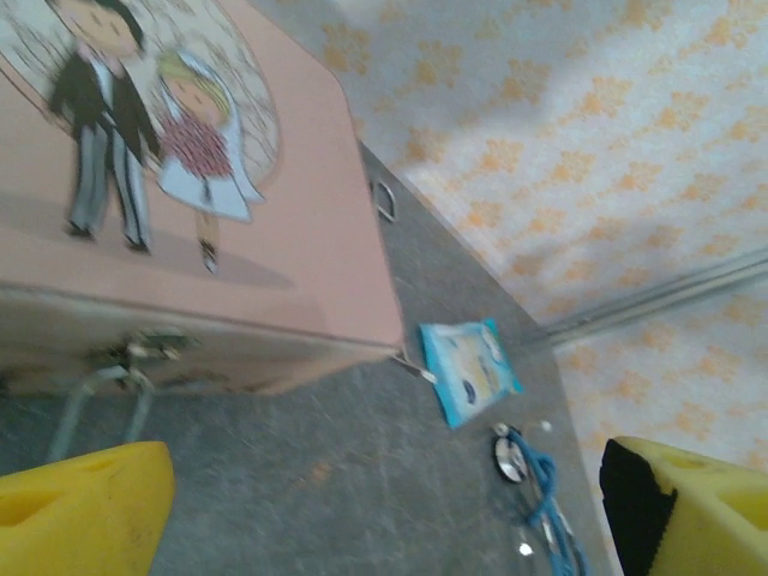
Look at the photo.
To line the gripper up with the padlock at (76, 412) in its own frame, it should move 11.4 centimetres left and 4.4 centimetres down.
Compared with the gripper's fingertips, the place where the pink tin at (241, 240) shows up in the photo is higher.
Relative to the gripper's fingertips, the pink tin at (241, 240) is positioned 4.9 centimetres left, 1.6 centimetres up and 8.4 centimetres forward.
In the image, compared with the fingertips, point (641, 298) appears higher.
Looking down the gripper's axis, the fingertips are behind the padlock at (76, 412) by 6.5 centimetres.
